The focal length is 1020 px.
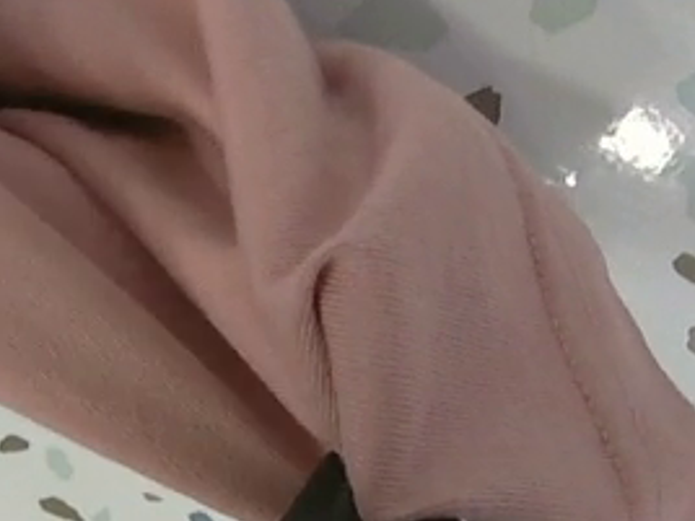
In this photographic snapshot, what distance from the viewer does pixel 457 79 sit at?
204 mm

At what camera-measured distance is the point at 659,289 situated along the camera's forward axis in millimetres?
218

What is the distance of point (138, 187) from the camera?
0.19m

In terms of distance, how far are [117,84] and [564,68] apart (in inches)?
3.29

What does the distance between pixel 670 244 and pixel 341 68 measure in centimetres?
8.4

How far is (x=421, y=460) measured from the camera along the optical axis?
11.6 centimetres

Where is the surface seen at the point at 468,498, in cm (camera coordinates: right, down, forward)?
(1.4, 2.8, 11.7)

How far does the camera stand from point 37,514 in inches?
11.47

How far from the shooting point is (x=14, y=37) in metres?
0.19

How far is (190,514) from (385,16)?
0.494 ft

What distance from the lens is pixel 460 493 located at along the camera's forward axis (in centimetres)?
11.6

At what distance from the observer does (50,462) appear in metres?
0.28

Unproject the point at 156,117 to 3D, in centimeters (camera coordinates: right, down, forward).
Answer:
(-3.5, -2.6, 19.3)

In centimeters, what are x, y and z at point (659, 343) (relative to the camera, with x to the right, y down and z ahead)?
(7.0, 1.9, 22.5)

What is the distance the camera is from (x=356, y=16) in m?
0.20
